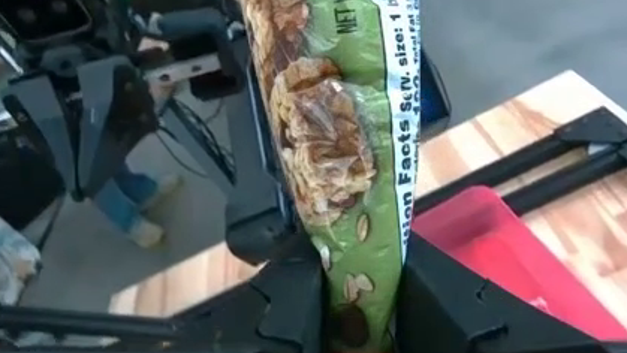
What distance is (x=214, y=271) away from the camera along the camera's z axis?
69.5cm

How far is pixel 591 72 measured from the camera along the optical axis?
1818mm

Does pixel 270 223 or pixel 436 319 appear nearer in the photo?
pixel 436 319

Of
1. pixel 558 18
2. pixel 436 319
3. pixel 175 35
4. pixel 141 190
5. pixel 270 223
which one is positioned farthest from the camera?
pixel 141 190

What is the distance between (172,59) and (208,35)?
0.026 meters

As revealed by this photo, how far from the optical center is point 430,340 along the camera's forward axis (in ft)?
0.249

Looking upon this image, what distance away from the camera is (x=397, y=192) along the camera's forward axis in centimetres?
8.7

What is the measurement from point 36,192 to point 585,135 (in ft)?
11.098

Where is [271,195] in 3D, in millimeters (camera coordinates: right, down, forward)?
(-42, 18, 487)

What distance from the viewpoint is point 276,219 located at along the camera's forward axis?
0.480m

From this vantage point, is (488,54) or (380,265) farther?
(488,54)

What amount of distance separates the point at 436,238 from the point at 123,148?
0.353 m

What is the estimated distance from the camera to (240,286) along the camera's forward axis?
63.8cm

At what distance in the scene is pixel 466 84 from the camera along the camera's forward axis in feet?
7.066

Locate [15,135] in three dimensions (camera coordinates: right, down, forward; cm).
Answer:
(-17.4, -2.4, 28.3)

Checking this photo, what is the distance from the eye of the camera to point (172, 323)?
57.6 centimetres

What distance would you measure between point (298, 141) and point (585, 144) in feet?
1.716

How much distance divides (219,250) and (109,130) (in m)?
0.483

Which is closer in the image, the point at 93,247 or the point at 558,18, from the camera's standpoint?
the point at 558,18

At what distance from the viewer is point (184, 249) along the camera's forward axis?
2.315 meters

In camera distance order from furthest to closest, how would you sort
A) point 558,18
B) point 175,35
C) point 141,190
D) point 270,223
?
point 141,190
point 558,18
point 270,223
point 175,35

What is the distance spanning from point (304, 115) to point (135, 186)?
2.689 metres

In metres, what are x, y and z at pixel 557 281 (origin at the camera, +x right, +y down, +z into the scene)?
(0.208, 0.090, 0.415)
